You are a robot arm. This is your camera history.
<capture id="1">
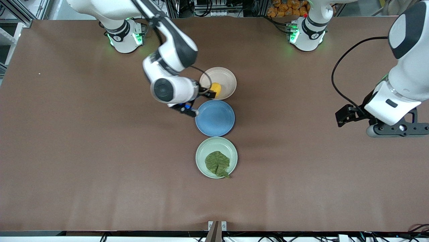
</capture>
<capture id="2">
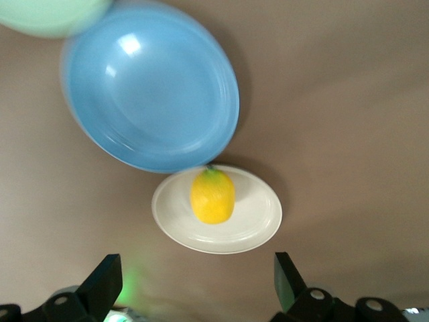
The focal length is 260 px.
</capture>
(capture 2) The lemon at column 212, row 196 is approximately 5.7 centimeters in width.
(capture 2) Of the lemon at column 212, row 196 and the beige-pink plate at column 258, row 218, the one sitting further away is the beige-pink plate.
